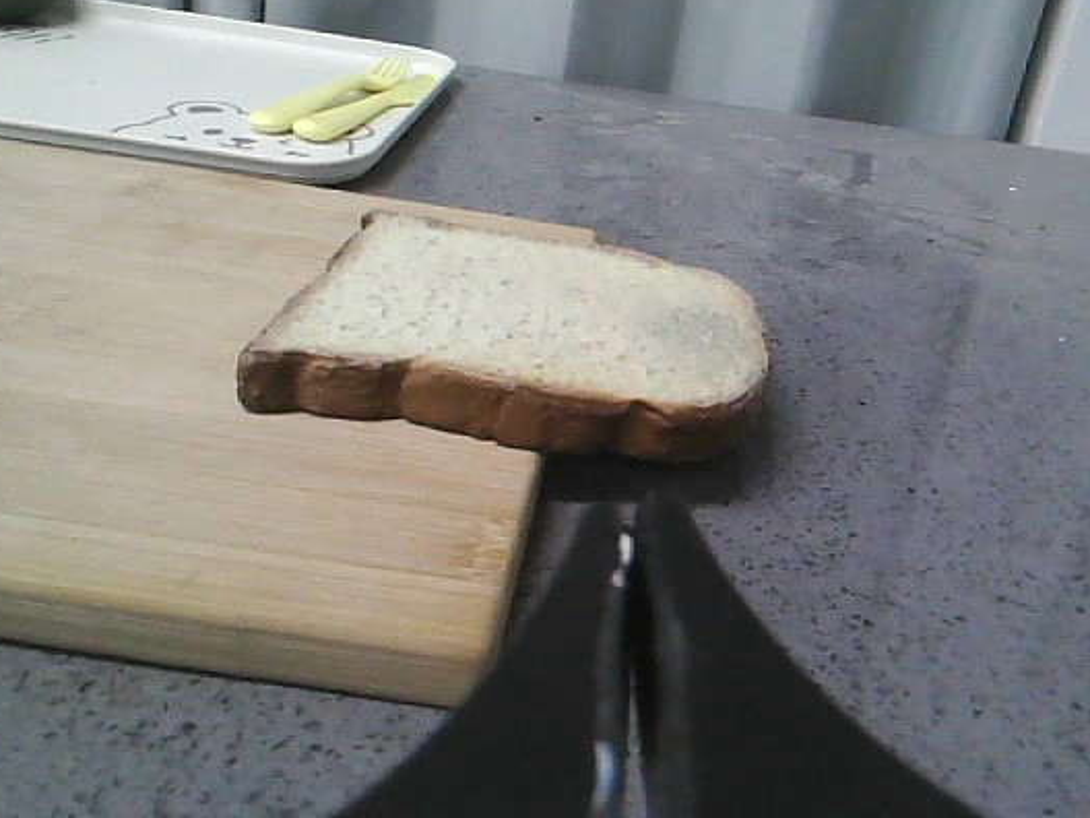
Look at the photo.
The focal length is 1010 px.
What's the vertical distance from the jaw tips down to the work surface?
8.8 cm
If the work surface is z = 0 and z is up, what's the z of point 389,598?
1.6 cm
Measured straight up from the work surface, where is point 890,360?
0.0 cm
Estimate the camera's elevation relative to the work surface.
16.4 cm
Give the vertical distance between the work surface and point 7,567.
1.6 cm
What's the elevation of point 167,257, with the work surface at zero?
1.6 cm
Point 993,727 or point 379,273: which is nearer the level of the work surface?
point 993,727
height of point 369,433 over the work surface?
1.5 cm
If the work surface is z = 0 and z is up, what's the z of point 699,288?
3.2 cm
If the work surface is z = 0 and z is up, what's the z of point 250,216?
1.7 cm
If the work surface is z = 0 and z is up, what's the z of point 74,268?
1.6 cm
